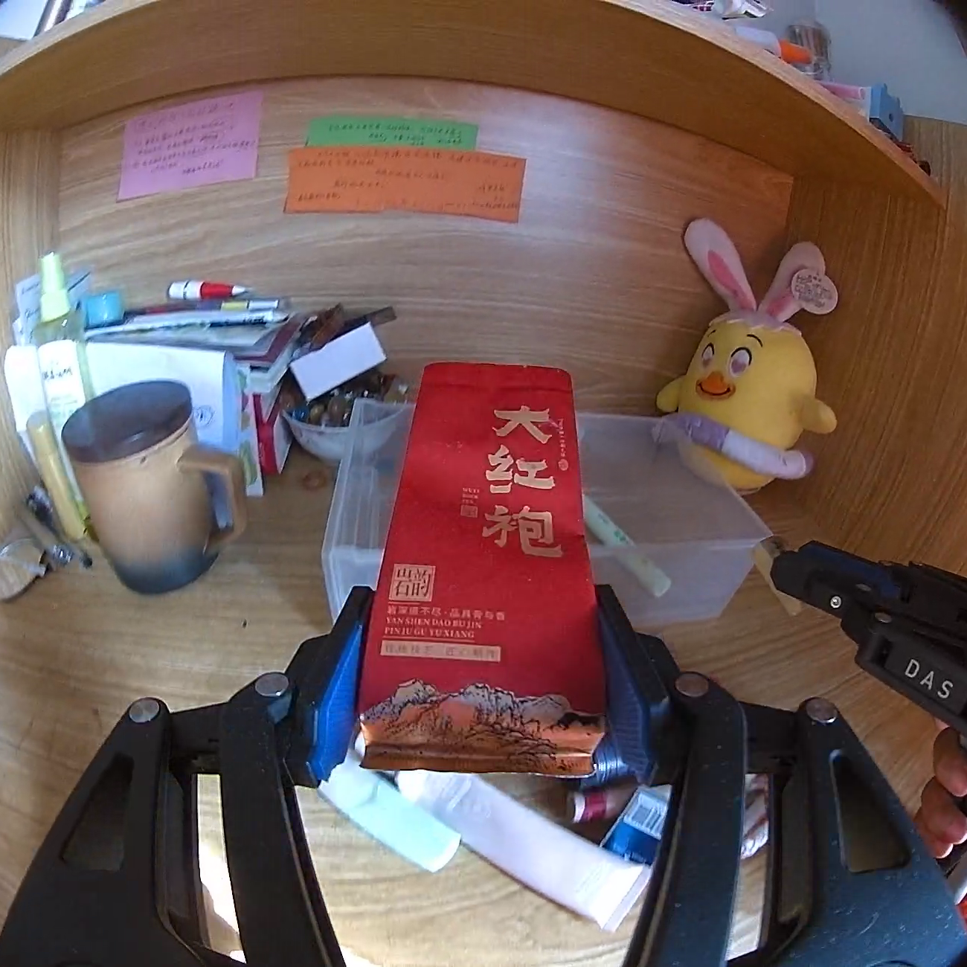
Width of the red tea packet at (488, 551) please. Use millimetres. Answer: 52 millimetres
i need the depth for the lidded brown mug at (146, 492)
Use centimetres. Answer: 19.7 centimetres
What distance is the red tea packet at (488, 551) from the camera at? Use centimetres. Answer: 11.5 centimetres
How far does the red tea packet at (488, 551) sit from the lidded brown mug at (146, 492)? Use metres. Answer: 0.201 metres
